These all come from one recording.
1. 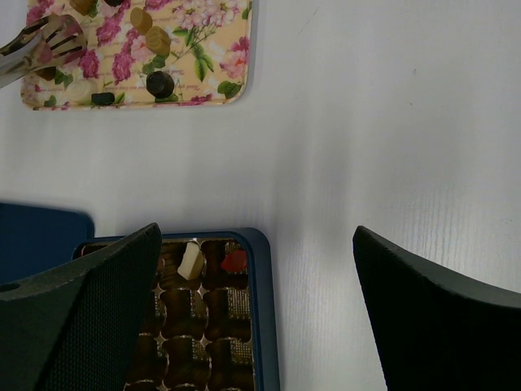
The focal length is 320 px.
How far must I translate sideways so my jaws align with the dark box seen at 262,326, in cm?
right: 0.3 cm
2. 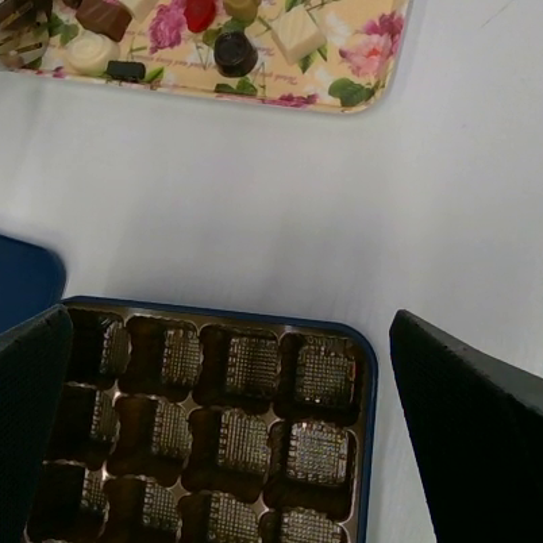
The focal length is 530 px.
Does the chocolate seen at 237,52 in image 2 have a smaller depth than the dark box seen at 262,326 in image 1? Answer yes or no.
no
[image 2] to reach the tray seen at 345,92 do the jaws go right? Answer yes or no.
yes
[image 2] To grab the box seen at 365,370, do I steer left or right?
right
